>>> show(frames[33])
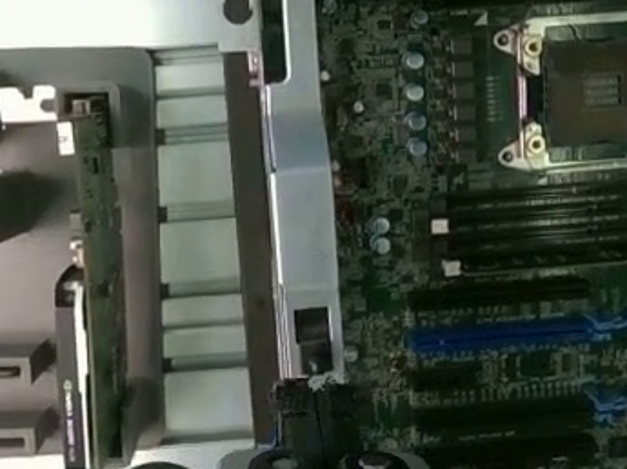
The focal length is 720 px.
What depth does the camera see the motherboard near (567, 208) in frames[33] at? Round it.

0.36 m

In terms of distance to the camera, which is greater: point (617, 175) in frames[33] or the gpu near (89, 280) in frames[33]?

Point (617, 175) in frames[33]

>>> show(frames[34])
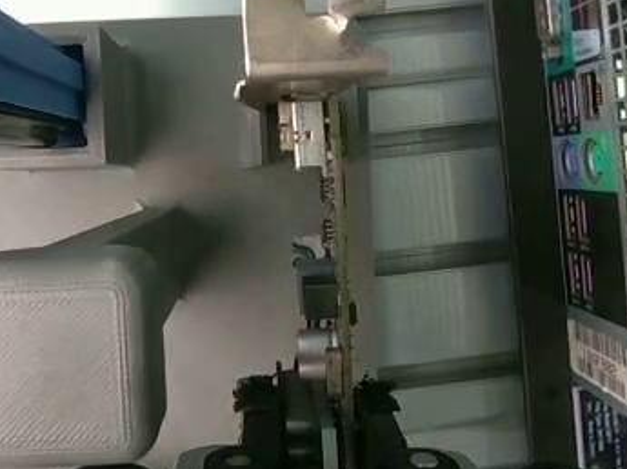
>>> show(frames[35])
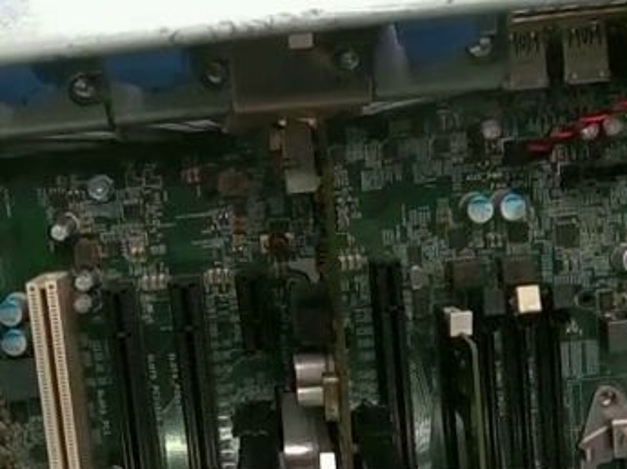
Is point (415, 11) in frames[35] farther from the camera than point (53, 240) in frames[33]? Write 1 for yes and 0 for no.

0

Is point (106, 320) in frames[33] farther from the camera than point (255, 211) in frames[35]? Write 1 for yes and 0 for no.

1

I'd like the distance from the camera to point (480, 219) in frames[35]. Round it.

0.22 m

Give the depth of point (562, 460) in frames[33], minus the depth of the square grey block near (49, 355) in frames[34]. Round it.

0.28 m

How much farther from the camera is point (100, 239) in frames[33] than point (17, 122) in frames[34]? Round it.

0.15 m

